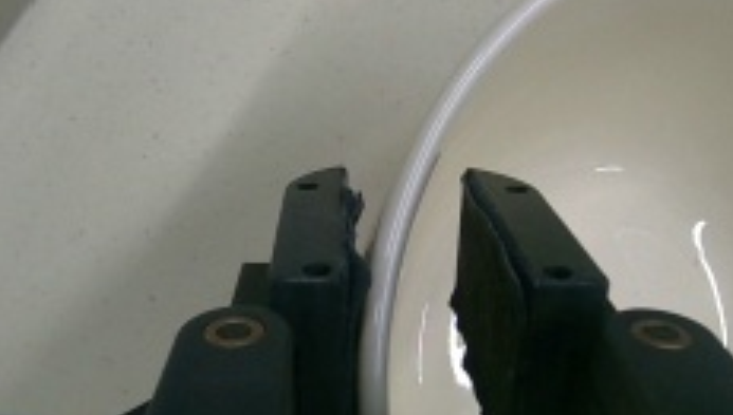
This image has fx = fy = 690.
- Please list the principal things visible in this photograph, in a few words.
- Gripper jaws, pale bowl, speckled surface
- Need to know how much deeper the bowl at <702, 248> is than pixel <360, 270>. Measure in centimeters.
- 6.1 centimeters
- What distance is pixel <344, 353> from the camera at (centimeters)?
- 8.0 centimeters
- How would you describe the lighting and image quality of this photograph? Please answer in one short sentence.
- The lighting is rather dim, and the image is somewhat soft and low in resolution.
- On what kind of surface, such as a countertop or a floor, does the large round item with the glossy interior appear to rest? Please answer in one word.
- Countertop
